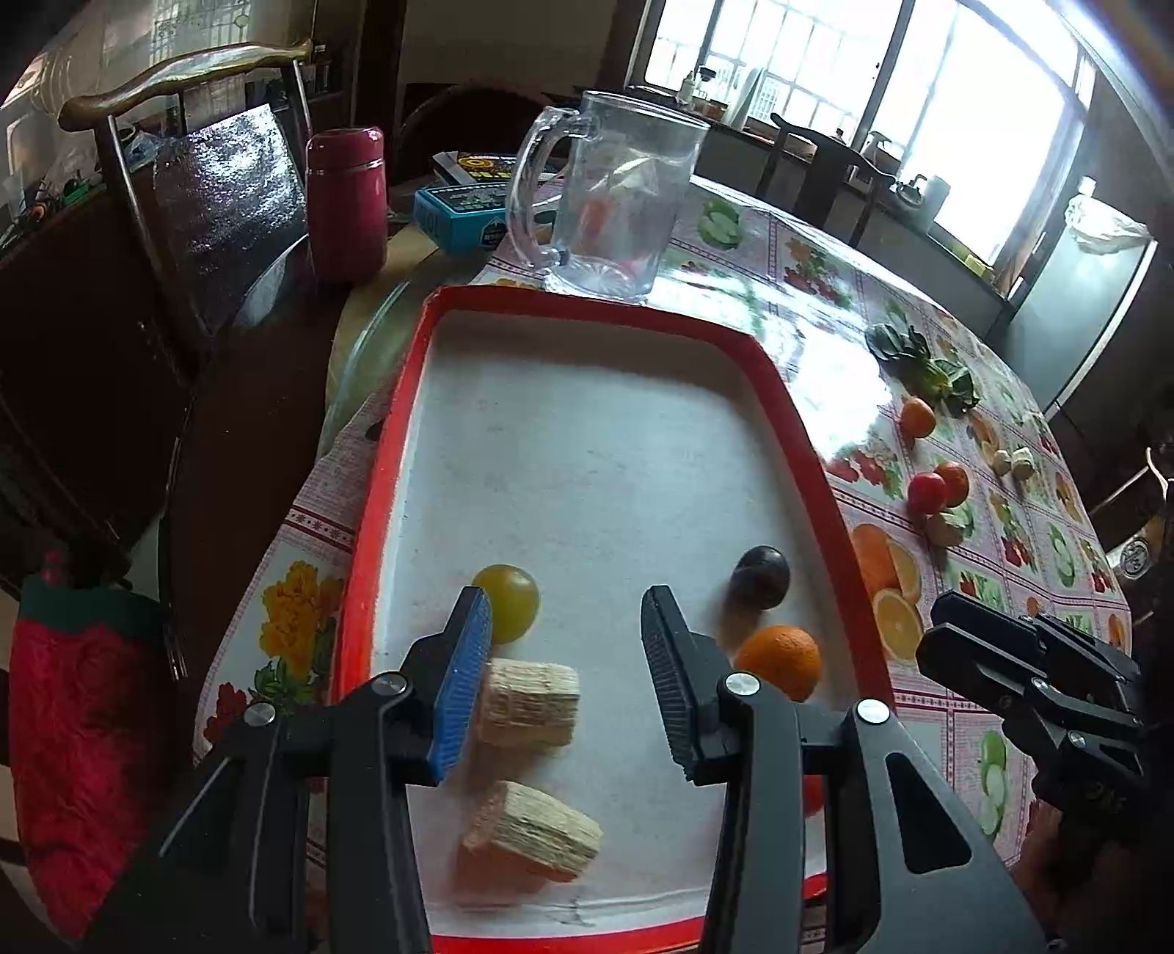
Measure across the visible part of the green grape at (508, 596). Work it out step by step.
Real size ≈ 2.6 cm
Edges: (496, 564), (523, 635)
Size in pixels = √((523 - 496)² + (635 - 564)²) = 76 px
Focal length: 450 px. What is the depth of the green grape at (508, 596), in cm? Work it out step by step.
Distance = focal length · real size / size in pixels = 450 · 2.6 / 76 = 15.4 cm
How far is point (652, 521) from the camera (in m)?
0.204
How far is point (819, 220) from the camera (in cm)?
112.8
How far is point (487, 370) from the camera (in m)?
0.239
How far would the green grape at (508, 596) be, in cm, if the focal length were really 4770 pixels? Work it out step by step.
Distance = focal length · real size / size in pixels = 4770 · 2.6 / 76 = 163.2 cm
